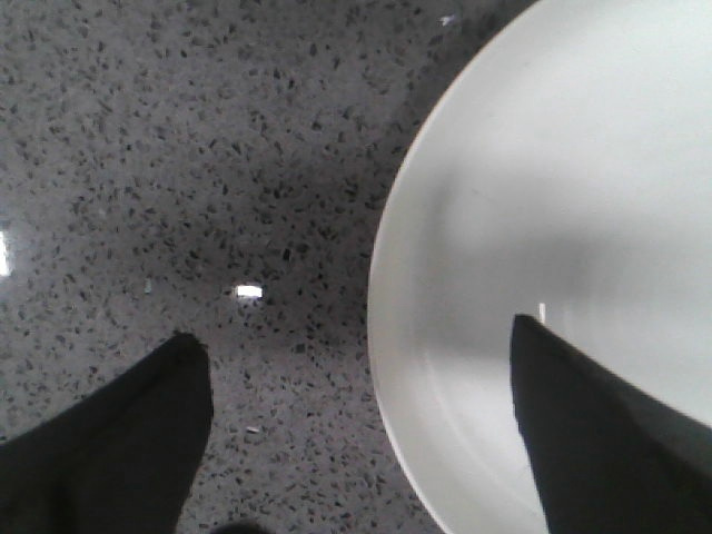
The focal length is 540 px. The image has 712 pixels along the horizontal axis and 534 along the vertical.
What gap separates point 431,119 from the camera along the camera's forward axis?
0.130m

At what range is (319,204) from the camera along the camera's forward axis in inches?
6.11

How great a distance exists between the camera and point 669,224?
14.8 centimetres

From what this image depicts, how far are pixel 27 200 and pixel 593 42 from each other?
0.162 metres

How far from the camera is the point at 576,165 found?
0.147m

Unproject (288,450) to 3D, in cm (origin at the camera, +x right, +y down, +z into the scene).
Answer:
(-2.1, 6.4, 16.8)

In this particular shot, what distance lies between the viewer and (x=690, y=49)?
13.9 centimetres

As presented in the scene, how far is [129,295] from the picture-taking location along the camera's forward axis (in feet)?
0.537

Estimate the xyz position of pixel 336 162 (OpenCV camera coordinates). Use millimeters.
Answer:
(-6, -22, 153)

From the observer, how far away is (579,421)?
89mm

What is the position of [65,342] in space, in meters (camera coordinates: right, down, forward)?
(-0.089, 0.030, 0.168)

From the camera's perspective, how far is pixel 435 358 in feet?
0.520

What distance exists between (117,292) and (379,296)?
80 mm

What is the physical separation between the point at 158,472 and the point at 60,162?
107mm

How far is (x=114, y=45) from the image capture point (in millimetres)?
153

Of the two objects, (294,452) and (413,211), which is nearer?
(413,211)

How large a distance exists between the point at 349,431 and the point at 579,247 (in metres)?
0.086

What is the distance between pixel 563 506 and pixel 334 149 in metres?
0.101

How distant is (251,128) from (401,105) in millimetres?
42
